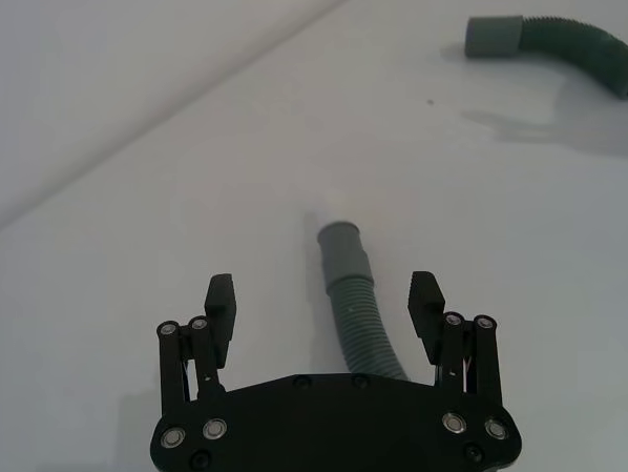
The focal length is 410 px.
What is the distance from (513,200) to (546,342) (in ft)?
0.323

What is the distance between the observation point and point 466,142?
310 mm

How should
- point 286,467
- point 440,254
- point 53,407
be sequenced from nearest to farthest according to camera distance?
point 286,467 < point 53,407 < point 440,254

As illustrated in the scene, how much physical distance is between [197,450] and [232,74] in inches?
13.52

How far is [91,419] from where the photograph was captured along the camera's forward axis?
0.206 meters

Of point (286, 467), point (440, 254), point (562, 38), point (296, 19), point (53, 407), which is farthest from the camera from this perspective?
point (296, 19)

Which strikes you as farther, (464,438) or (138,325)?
(138,325)

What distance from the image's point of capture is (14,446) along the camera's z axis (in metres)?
0.198

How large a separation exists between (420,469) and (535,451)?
0.447 ft

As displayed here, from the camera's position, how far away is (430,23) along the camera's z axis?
16.02 inches

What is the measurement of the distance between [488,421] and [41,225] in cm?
28.9

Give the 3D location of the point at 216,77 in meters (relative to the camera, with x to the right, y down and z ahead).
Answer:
(-0.089, -0.145, 0.377)

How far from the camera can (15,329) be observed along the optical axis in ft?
0.759

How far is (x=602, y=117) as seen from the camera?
31.2 centimetres

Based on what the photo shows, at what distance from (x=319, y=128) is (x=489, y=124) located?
5.17 inches

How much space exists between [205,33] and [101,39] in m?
0.095

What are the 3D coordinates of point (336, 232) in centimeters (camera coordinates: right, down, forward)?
(1.3, -0.2, 24.5)

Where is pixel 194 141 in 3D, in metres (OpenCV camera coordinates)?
(-0.093, -0.074, 0.320)

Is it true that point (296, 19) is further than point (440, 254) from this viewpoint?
Yes

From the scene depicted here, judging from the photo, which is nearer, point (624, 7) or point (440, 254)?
point (440, 254)

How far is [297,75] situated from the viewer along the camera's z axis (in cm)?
36.7

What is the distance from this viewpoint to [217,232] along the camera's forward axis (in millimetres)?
272

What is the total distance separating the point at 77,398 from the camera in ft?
0.693
